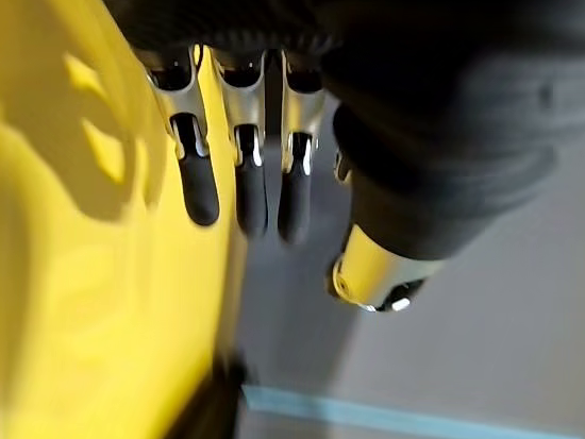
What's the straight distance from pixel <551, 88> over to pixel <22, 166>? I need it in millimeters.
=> 121
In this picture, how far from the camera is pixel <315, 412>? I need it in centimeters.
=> 69.0
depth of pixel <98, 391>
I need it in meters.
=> 0.132
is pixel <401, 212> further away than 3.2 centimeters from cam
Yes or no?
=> yes
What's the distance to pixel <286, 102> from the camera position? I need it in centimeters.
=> 12.1
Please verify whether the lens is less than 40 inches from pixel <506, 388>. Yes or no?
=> yes
